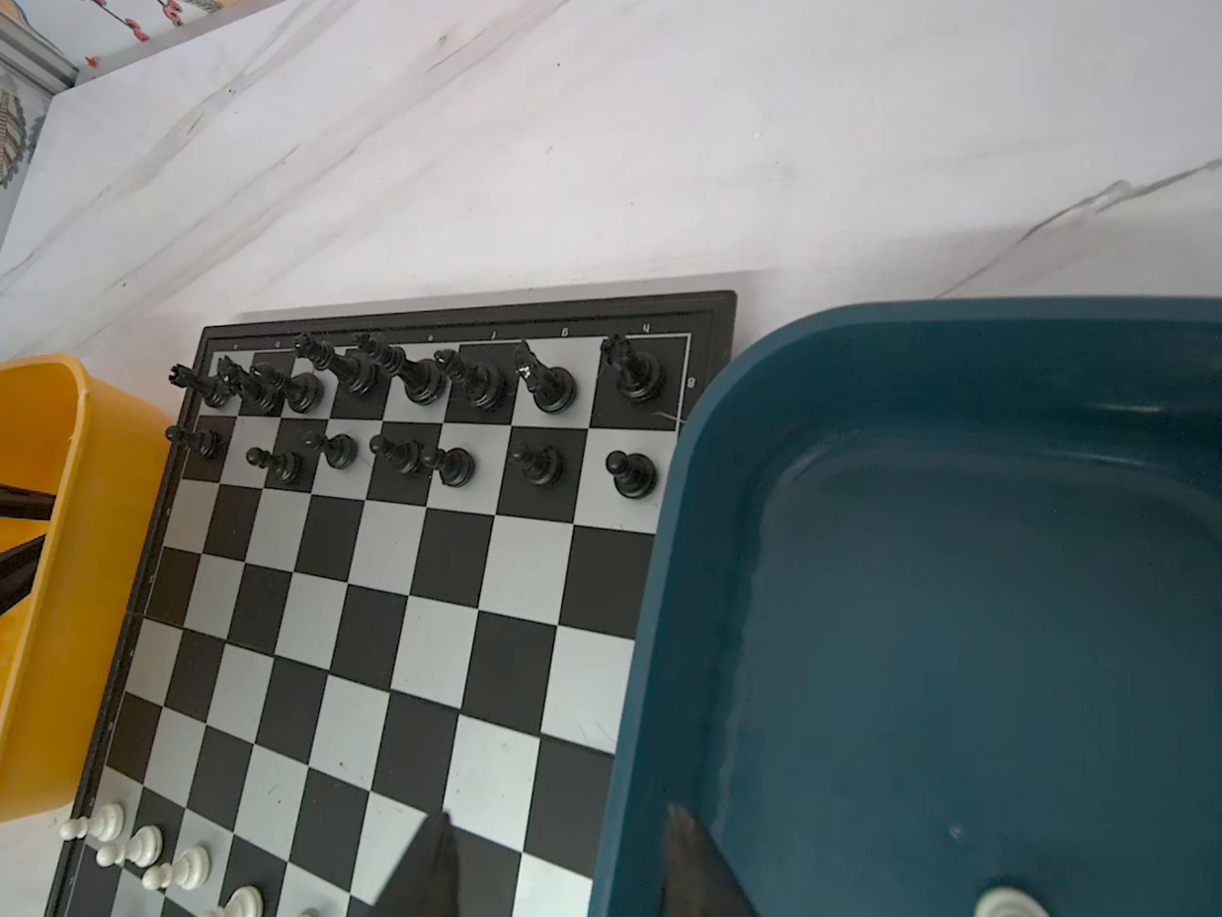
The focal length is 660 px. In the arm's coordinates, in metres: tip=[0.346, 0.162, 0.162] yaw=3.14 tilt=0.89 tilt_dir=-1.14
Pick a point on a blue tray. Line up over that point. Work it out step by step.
Blue tray: at (1068, 628)
Spot straight below the gripper: (751, 764)
Error right in the picture ≈ 0.093 m
Error up in the picture ≈ 0.035 m
Picture right, in the arm's axes = (cos(yaw), sin(yaw)) = (cos(3.14), sin(3.14)) = (-1.000, 0.002)
Picture up, in the arm's axes = (-sin(yaw), cos(yaw)) = (-0.002, -1.000)
Move = error right × picture right + error up × picture up = 0.093 × (-1.000, 0.002) + 0.035 × (-0.002, -1.000) = (-0.093, -0.035) m
Goal = tip + move = (0.346, 0.162) + (-0.093, -0.035) = (0.253, 0.127) m
Length of the move = √((-0.093)² + (-0.035)²) = 0.099 m
Already lined up (within 0.02 m)? 0.099 ≥ 0.02, so no
